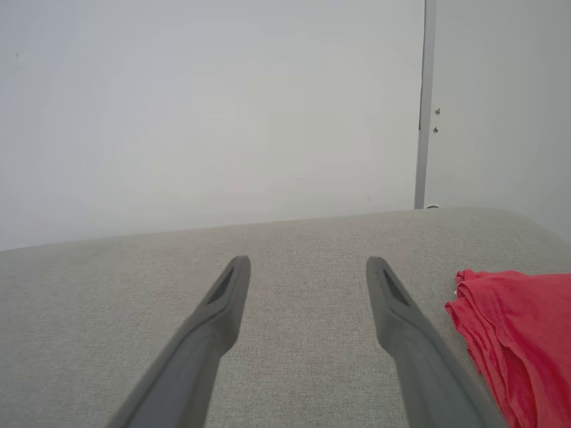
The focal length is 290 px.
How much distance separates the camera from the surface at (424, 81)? 53.2 centimeters
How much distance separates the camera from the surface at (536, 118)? 53.5 centimeters
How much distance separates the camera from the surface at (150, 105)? 57.9 centimeters
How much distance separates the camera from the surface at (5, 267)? 49.3 centimeters
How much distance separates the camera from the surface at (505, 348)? 18.9 centimeters
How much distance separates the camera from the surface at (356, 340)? 24.2 centimeters
